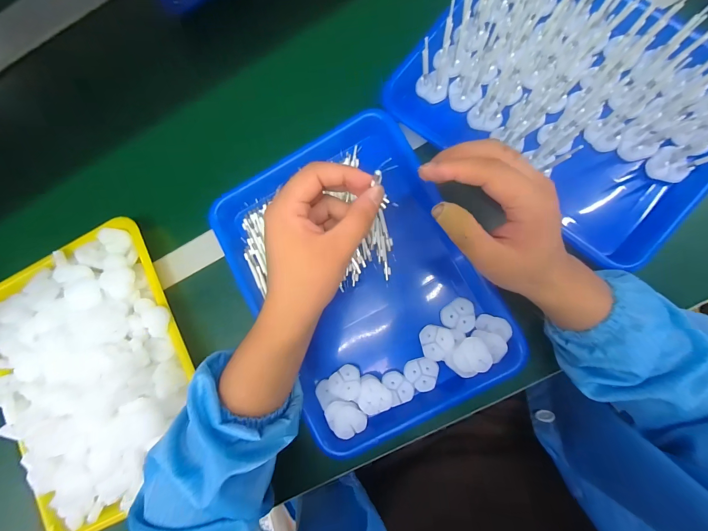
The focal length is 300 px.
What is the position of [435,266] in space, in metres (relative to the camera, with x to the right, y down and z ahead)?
(0.095, 0.001, 0.353)

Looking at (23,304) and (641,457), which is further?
(23,304)

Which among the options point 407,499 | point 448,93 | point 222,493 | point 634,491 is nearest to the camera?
point 222,493

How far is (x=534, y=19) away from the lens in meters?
0.330

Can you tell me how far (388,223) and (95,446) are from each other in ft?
1.330

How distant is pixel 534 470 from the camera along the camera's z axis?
296 millimetres

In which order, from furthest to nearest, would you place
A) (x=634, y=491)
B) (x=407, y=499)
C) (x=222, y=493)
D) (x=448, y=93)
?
(x=448, y=93), (x=407, y=499), (x=634, y=491), (x=222, y=493)

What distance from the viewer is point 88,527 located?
35.6cm

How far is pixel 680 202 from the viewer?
31.4 centimetres

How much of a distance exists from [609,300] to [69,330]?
53.7 cm

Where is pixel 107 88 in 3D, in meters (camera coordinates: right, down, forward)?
(-0.552, -0.395, 0.681)

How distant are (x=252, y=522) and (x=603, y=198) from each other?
1.569ft

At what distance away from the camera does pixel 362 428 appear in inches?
13.18

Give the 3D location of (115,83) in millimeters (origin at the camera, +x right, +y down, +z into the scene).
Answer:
(-533, -407, 681)

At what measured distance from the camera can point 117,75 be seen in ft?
2.221

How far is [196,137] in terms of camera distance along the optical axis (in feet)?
2.784

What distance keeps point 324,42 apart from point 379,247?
0.628 meters

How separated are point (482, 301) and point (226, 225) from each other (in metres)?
0.311

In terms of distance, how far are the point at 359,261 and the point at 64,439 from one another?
0.372 metres

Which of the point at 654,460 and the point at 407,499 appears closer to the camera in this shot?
the point at 654,460

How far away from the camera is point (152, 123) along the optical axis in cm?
77.2

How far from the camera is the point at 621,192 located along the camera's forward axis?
34.5 cm

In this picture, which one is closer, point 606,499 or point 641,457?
point 606,499
